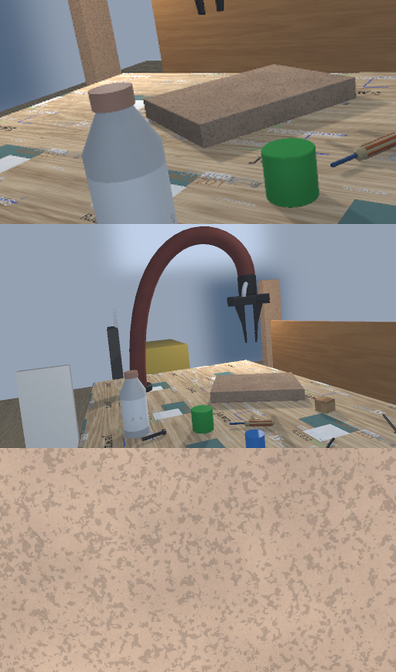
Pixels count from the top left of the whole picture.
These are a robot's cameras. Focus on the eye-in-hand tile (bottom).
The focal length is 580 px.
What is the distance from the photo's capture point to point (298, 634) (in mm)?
244

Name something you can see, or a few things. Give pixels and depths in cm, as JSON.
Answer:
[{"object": "box", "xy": [138, 522], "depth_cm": 23.4}]

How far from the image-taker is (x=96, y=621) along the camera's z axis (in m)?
0.240

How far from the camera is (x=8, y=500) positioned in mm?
231

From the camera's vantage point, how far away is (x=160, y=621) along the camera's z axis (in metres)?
0.241

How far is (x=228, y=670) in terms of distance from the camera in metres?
0.245

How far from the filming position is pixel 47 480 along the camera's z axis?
0.230 m

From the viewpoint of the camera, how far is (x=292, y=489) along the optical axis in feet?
0.769
